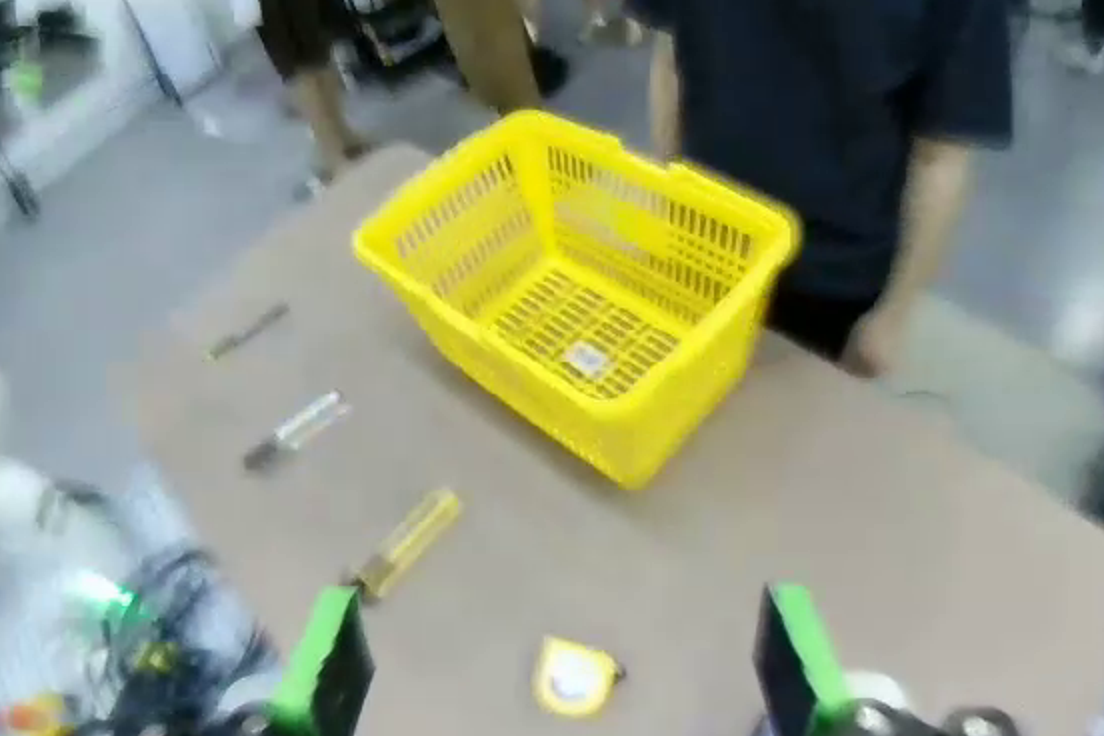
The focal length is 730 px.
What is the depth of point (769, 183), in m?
0.822
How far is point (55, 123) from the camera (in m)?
2.893
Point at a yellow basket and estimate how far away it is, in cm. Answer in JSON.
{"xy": [591, 281], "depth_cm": 84.0}
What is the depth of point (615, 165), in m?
0.697
